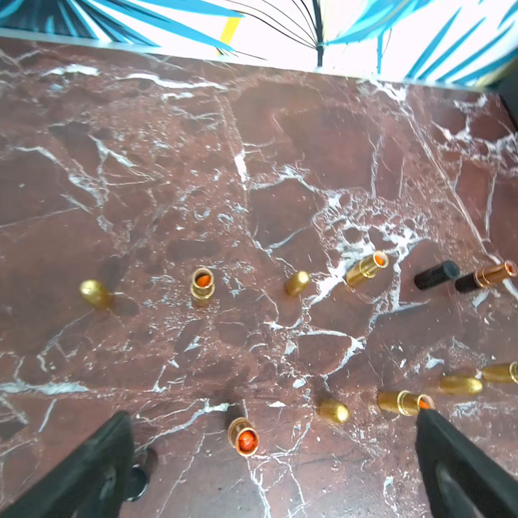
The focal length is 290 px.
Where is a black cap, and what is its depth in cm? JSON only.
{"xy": [443, 272], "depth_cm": 31.4}
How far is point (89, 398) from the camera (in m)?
0.24
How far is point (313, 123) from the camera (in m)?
0.40
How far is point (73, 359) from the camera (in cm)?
24.2
